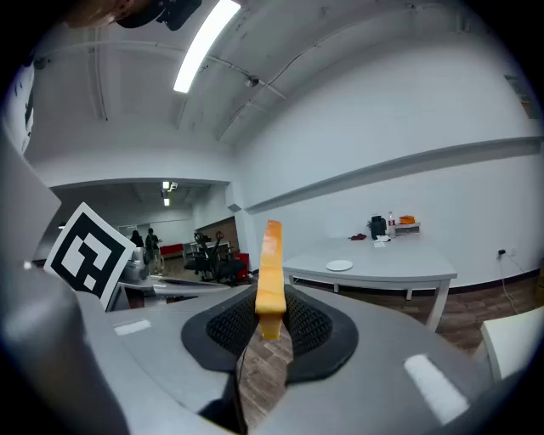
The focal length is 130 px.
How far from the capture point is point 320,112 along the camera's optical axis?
127.2 centimetres

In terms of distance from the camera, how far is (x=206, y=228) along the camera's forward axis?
4.771 meters

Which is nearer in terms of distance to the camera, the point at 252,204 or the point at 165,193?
the point at 252,204

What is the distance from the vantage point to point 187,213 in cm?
555.4

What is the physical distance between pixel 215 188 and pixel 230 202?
1.461 metres

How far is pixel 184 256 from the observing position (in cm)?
524.1

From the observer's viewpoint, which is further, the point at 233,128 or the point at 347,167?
the point at 233,128

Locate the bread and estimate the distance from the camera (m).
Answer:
(270, 271), 0.109 m

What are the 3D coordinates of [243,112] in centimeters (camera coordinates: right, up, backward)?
(-51.5, 186.9, -186.9)

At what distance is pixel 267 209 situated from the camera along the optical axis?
2297mm

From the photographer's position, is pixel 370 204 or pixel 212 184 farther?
pixel 212 184

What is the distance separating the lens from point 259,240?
2548mm

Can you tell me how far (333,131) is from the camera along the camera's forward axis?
121.3 centimetres

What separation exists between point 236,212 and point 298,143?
186.0 centimetres

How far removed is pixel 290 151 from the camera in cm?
166.9

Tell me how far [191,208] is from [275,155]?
555.1 centimetres

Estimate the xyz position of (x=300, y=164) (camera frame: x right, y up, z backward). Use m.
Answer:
(0.363, 0.701, -1.584)

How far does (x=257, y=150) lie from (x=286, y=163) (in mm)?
773
